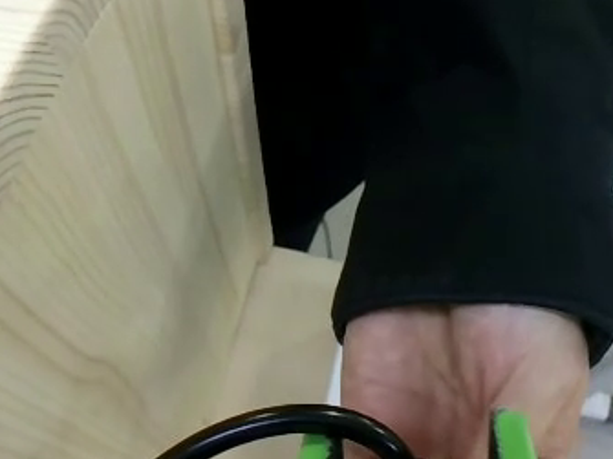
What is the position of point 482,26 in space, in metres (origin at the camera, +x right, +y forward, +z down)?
(0.060, 0.222, -0.073)

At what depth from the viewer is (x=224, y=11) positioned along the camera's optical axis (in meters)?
0.225

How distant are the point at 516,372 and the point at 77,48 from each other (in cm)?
15.2

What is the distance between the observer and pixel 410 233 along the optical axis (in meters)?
0.213

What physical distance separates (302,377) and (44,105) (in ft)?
0.926

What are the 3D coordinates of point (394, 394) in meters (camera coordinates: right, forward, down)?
(0.028, 0.209, 0.053)

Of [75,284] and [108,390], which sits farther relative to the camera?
[108,390]

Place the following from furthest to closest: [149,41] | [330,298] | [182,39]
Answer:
[330,298], [182,39], [149,41]

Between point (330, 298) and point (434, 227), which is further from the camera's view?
point (330, 298)

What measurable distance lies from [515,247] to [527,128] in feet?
0.140

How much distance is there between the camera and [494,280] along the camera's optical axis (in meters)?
0.196

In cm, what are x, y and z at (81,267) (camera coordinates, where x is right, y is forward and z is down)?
(-6.2, 17.6, 1.0)

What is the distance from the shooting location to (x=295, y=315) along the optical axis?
0.406 metres

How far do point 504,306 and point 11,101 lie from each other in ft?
0.487

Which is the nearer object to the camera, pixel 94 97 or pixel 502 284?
pixel 94 97

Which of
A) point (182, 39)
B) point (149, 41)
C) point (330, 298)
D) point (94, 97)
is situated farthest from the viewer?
point (330, 298)

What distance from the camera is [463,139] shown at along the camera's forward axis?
217mm

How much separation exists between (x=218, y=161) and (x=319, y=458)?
0.582ft

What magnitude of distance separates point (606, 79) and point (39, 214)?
0.193m

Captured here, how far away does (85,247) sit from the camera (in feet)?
0.578

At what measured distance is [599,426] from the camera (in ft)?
4.141

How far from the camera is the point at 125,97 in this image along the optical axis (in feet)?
0.575

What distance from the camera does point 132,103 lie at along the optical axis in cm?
18.2
